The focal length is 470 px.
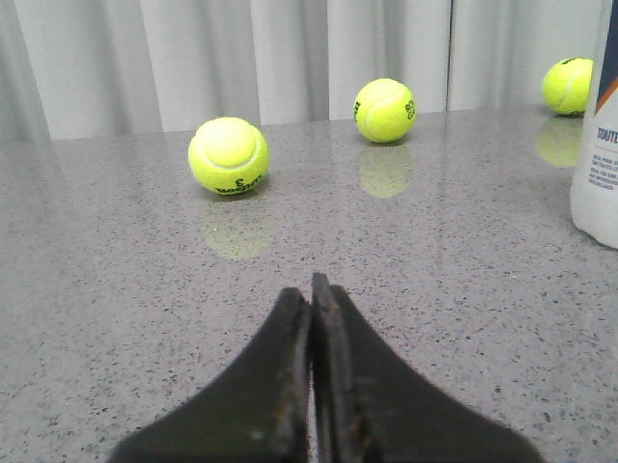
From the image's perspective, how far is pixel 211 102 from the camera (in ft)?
2.13

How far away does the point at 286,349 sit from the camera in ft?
0.28

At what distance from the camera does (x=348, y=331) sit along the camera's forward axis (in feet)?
0.29

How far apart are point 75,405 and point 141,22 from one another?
51.5cm

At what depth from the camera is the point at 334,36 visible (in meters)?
0.60

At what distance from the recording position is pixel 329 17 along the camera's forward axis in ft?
1.95

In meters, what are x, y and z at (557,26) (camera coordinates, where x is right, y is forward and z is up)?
(0.315, 0.607, 0.233)

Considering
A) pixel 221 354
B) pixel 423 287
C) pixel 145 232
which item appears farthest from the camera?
pixel 145 232

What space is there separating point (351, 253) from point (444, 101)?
39.7 centimetres

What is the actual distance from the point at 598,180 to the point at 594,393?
0.458ft

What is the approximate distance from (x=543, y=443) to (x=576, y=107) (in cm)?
47.7

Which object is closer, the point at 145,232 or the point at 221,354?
the point at 221,354

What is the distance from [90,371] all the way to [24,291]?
0.11m

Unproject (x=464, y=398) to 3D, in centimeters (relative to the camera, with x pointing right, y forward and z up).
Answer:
(6.5, 20.0, -7.9)

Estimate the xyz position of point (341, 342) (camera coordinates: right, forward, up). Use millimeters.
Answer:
(6, 86, -24)

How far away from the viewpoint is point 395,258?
30.9cm

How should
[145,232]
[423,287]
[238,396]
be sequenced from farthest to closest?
1. [145,232]
2. [423,287]
3. [238,396]

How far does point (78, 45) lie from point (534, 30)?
1.921 feet

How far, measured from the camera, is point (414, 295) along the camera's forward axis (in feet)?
0.89

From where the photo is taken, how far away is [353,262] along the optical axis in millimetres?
309

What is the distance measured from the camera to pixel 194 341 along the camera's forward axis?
0.822 feet

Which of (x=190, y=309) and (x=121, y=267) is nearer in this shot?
(x=190, y=309)

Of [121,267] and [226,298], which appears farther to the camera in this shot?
[121,267]
